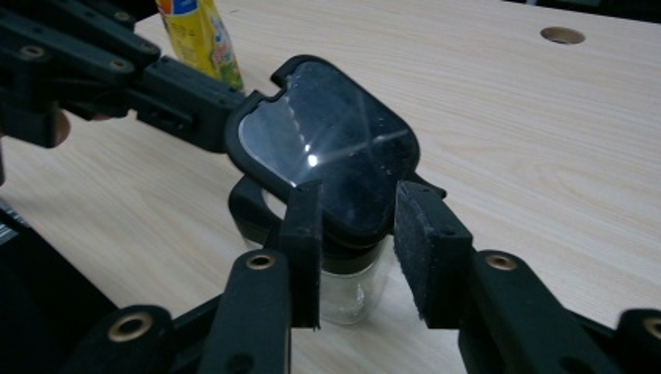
Work out how far the spot at (117, 63) is from the camera's viewpoint.
A: 4.6 inches B: 2.6 inches
-> A
The spot at (611, 314) is how far from the camera?
A: 7.6 inches B: 11.0 inches
-> A
Can you see whether the spot at (251, 56) or the spot at (462, 343) is farther from the camera?
A: the spot at (251, 56) B: the spot at (462, 343)
-> A
Please identify which of the spot at (440, 356) and the spot at (50, 162) is nearest the camera.
A: the spot at (50, 162) B: the spot at (440, 356)
-> B
please estimate depth for the spot at (58, 56)
A: 8.6 inches B: 4.2 inches C: 2.0 inches D: 1.0 inches
-> B
